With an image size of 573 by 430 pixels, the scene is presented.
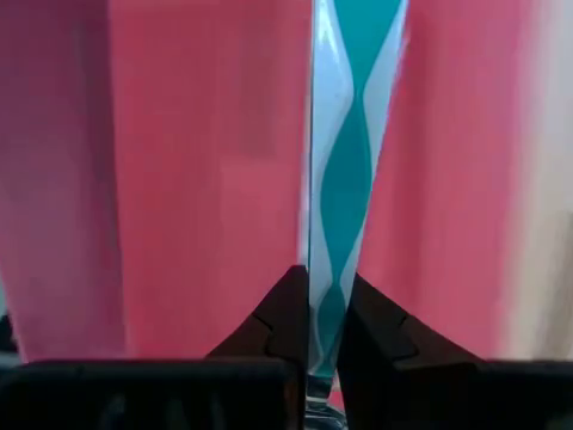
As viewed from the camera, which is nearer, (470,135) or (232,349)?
(232,349)

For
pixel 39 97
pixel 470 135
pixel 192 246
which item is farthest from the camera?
pixel 192 246

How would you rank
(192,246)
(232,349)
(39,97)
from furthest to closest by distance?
(192,246), (39,97), (232,349)

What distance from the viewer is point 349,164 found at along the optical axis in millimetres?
64

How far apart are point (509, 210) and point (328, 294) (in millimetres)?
165

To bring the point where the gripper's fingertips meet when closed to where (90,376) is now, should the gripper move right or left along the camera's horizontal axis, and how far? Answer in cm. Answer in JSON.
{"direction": "left", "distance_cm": 2.7}

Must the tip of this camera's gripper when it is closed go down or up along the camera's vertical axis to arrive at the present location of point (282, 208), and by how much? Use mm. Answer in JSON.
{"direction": "up", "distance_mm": 23}

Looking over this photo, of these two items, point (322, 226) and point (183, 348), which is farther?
point (183, 348)

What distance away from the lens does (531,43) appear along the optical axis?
7.06 inches

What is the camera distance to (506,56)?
181mm

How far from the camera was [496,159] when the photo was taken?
0.19 m

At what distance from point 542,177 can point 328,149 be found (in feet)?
0.58

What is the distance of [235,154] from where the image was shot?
0.648 feet

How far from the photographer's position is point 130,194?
0.20 meters

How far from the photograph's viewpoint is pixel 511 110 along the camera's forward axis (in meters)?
0.19

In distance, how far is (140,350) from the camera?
9.05 inches

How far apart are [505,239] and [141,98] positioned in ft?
0.66

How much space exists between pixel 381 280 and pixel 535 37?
0.449ft

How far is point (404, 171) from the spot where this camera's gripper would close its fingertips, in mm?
109

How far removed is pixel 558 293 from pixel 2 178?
0.27 metres

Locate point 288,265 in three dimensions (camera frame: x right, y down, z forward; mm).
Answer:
(1, 27, 208)

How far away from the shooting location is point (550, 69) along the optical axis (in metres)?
0.18

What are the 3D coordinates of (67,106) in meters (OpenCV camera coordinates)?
(-0.103, -0.051, 0.179)

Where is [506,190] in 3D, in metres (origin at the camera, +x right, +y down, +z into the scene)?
(0.112, -0.012, 0.197)

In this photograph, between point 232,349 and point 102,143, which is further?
point 102,143

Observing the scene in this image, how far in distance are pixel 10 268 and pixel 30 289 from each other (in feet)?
0.05

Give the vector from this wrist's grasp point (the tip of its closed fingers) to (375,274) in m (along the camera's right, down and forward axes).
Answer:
(0.039, 0.013, 0.102)
